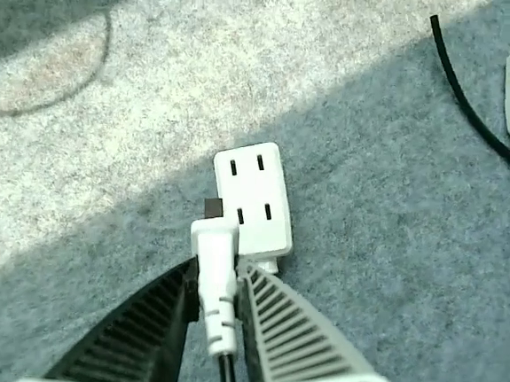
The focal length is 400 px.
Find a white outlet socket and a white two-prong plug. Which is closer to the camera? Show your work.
White outlet socket: at (252, 199), depth ≈ 17.2 cm
White two-prong plug: at (215, 267), depth ≈ 12.3 cm
Depths: 12.3 < 17.2
Closer: white two-prong plug
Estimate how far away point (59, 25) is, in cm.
20.5
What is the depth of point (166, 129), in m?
0.199
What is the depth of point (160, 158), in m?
0.195
